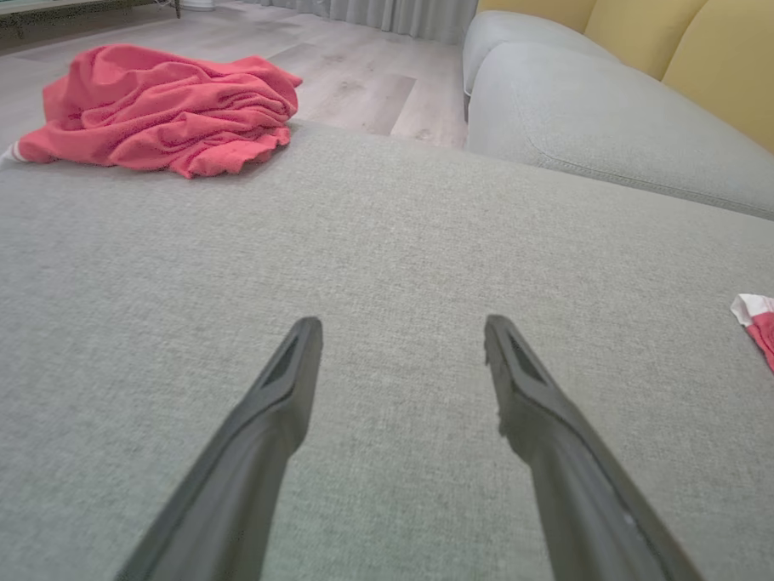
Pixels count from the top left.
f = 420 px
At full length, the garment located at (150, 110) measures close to 19 centimeters.
